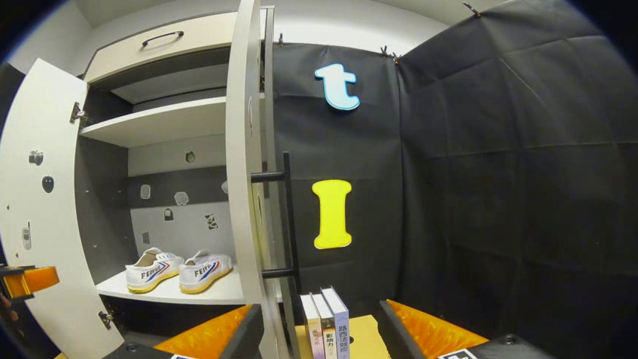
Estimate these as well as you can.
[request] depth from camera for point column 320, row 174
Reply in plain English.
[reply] The depth of point column 320, row 174 is 0.930 m.
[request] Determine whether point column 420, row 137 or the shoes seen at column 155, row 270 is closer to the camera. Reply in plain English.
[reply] In the comparison between point column 420, row 137 and the shoes seen at column 155, row 270, the closer to the camera is the shoes seen at column 155, row 270.
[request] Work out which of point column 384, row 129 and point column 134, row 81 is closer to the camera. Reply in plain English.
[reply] Depth-wise, of point column 384, row 129 and point column 134, row 81, the nearer is point column 134, row 81.
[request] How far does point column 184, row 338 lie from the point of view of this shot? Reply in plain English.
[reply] From the viewpoint of this photo, point column 184, row 338 is 0.076 m away.
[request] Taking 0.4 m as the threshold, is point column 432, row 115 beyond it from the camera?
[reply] Yes.
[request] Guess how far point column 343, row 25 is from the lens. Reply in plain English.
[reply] The z-distance from the camera to point column 343, row 25 is 1.102 m.
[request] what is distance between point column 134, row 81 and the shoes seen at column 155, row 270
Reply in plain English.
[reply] The straight-line distance between point column 134, row 81 and the shoes seen at column 155, row 270 is 0.577 m.
